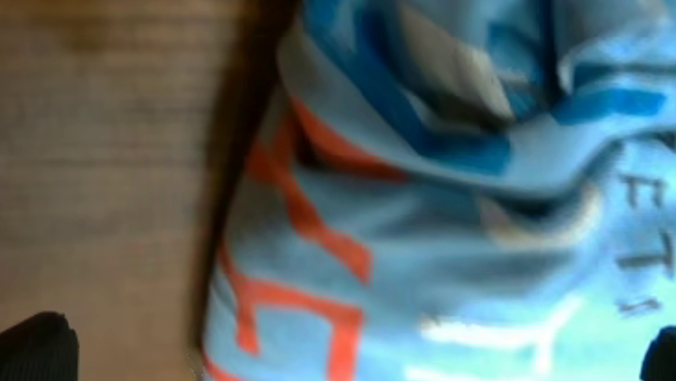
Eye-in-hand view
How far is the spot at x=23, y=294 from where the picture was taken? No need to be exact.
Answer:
15cm
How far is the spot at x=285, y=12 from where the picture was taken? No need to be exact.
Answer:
12cm
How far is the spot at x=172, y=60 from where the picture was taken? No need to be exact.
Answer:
12cm
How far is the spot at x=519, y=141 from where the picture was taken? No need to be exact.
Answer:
11cm
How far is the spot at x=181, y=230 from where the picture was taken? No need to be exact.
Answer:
15cm
